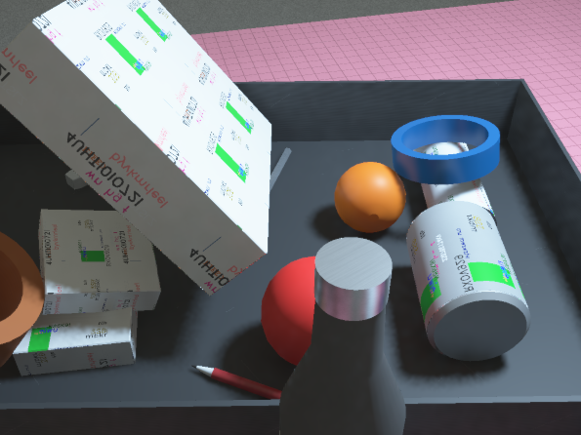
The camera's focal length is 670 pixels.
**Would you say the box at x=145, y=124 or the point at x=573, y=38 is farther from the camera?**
point at x=573, y=38

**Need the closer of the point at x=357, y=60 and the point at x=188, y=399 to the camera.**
point at x=188, y=399

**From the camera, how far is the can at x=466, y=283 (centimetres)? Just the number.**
47.4

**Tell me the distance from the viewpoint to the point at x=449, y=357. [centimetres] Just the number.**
51.4

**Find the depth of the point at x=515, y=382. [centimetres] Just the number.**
49.6

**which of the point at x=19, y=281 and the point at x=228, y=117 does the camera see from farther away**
point at x=228, y=117

